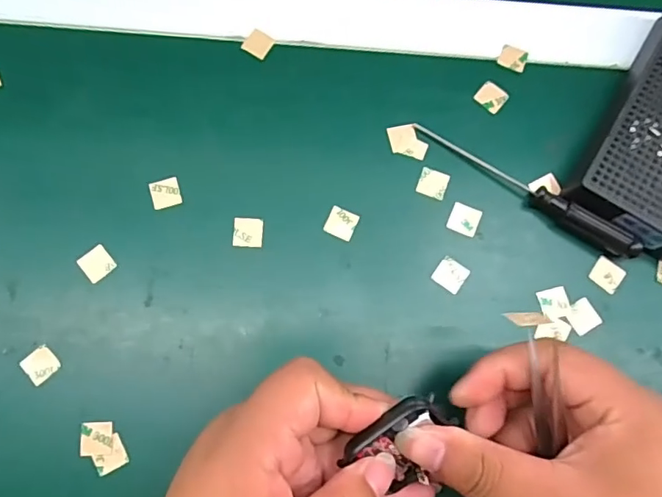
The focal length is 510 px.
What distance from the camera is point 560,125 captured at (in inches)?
12.10

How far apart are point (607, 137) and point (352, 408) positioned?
206mm

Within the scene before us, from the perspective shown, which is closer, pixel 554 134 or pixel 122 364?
pixel 122 364

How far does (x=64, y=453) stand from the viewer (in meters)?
0.24

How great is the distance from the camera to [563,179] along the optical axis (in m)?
0.29

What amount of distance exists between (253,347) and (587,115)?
231 millimetres

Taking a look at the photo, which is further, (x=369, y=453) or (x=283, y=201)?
(x=283, y=201)

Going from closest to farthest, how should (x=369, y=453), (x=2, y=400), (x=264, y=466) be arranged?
(x=264, y=466)
(x=369, y=453)
(x=2, y=400)

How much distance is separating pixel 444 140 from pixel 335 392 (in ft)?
0.53

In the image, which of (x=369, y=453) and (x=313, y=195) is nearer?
(x=369, y=453)

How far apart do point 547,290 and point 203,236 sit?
18.5 centimetres

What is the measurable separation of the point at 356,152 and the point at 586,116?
13.6 cm

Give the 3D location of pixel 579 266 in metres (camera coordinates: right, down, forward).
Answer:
(0.132, 0.010, 0.287)

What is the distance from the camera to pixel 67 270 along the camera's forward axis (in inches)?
10.15

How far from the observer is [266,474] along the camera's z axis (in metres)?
0.18

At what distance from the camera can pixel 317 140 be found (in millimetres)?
289

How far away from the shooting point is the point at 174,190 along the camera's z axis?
275 mm

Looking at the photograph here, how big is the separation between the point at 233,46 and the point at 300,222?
114mm

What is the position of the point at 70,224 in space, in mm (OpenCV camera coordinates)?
(-139, -13, 264)

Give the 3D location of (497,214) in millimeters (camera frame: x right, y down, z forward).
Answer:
(90, -19, 289)

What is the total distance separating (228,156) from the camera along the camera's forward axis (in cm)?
28.3

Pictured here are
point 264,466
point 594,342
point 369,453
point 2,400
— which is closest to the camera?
point 264,466

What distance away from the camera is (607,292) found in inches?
11.22
